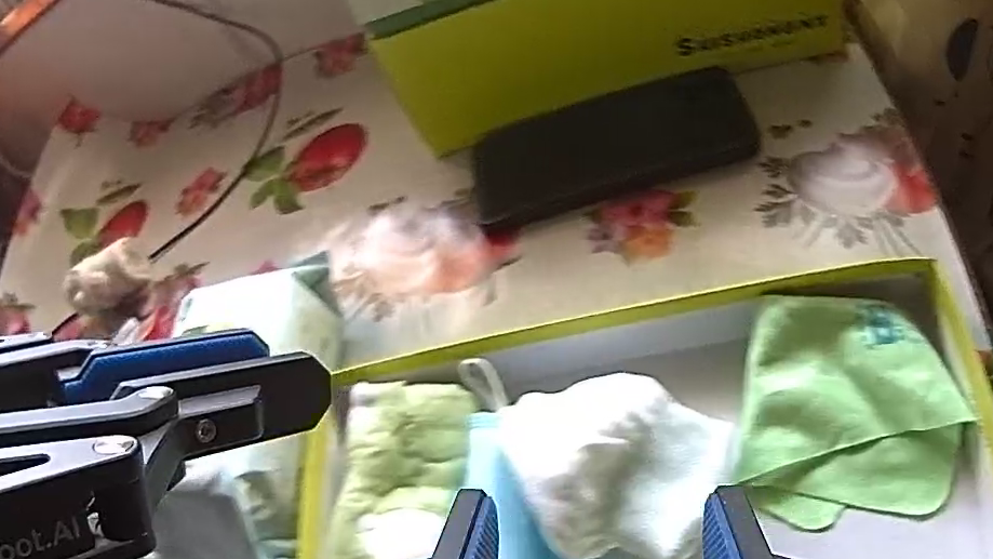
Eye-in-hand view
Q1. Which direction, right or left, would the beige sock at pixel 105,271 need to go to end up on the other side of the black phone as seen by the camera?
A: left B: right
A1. B: right

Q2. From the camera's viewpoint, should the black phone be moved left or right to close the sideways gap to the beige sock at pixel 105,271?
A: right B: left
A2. B: left

